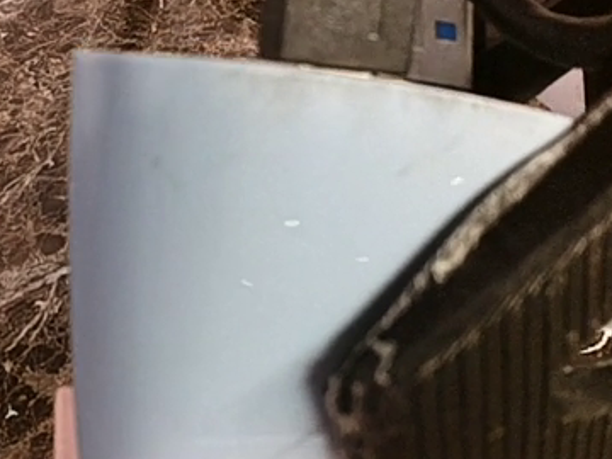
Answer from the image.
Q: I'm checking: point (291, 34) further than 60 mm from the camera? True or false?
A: false
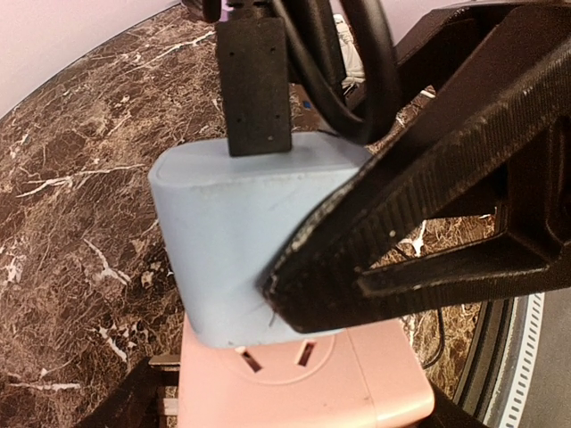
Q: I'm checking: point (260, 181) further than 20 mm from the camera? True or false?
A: true
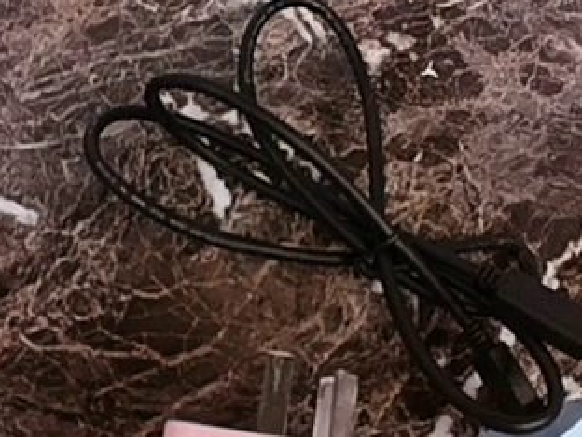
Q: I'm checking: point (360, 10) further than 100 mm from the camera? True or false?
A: true
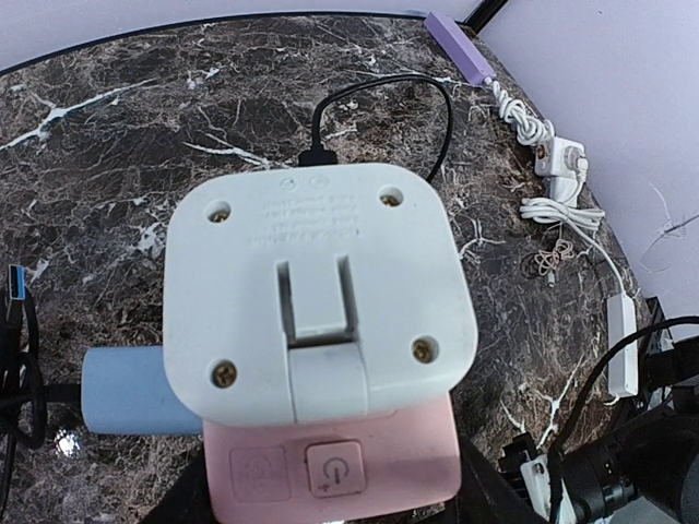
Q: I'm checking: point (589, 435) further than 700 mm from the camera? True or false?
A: false
